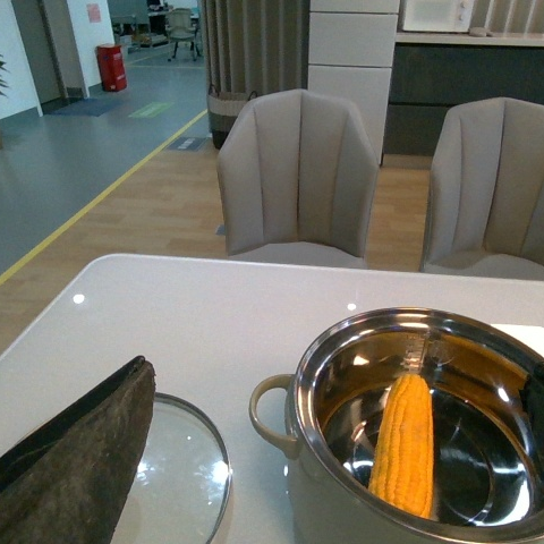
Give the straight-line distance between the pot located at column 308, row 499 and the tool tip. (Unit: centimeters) 28.5 cm
